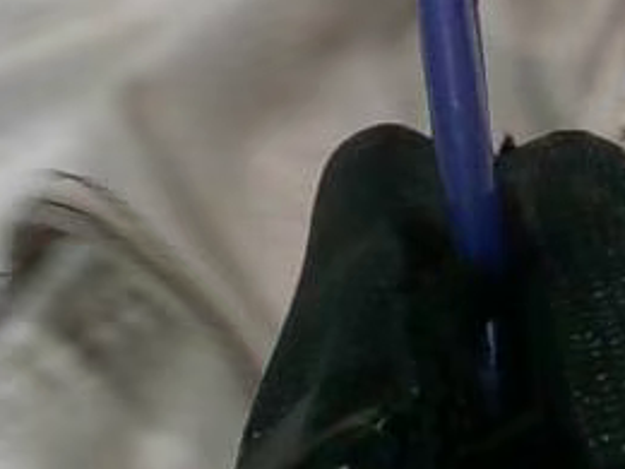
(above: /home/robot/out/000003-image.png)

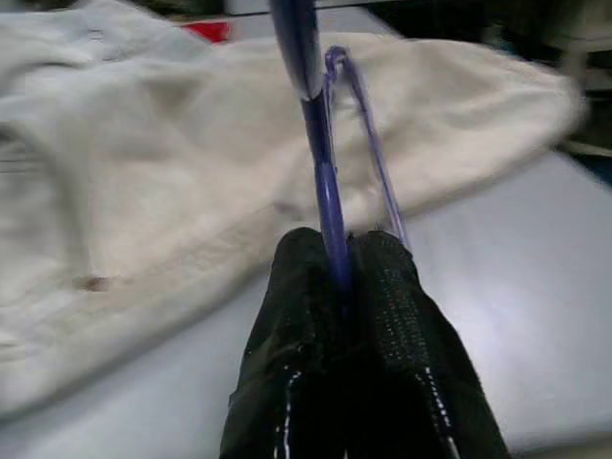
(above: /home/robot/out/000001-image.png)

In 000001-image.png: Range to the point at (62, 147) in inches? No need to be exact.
That's 7 inches.
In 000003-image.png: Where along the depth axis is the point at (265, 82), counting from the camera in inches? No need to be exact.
It's about 6 inches away.
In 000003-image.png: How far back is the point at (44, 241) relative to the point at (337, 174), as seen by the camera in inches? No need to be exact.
Looks like 3 inches.
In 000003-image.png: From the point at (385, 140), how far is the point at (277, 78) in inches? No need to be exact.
About 3 inches apart.
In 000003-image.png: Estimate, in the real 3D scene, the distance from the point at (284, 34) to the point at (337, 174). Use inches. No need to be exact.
Just about 3 inches.
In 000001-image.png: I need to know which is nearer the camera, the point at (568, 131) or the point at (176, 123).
The point at (176, 123) is in front.
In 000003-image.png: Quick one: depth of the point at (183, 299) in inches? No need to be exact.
Around 6 inches.
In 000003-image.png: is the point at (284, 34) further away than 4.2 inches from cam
Yes.
